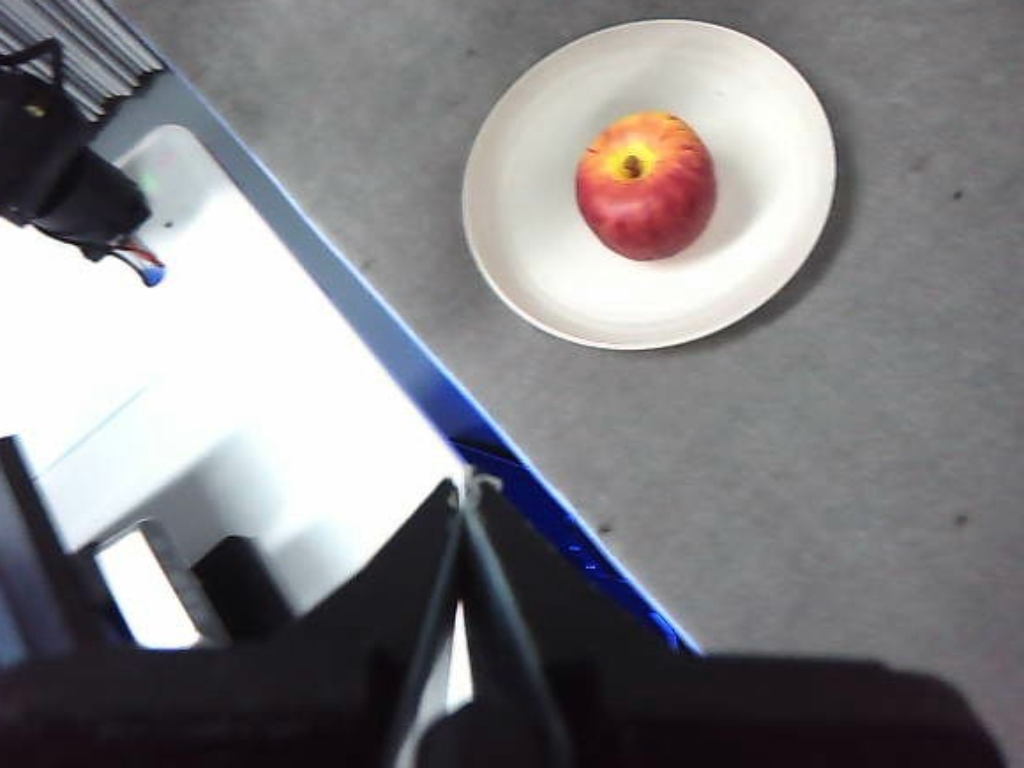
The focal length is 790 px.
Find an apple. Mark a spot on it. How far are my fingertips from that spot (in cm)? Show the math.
Where the fingertips would meet: at (472, 495), depth ≈ 13.4 cm
Apple: at (645, 175), depth ≈ 39.2 cm
Forward = object depth − fingertip depth = 39.2 − 13.4 = 25.8 cm
Right of the fingertips ≈ 8.5 cm
Down from the fingertips ≈ -10.8 cm
Total distance = √(forward² + right² + down²) = √(25.8² + 8.5² + (-10.8)²) = 29.2 cm
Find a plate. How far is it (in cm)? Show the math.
Location: (763, 124)
Edge pixels: (463, 184), (834, 184)
Size in the image = 834 − 463 = 371 px
Physical size ≈ 20.1 cm
Depth = focal length × physical size / size in the image = 790 × 20.1 / 371 = 42.8 cm
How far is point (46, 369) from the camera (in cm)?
54.9
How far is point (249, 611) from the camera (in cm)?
44.0
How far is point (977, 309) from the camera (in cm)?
39.2
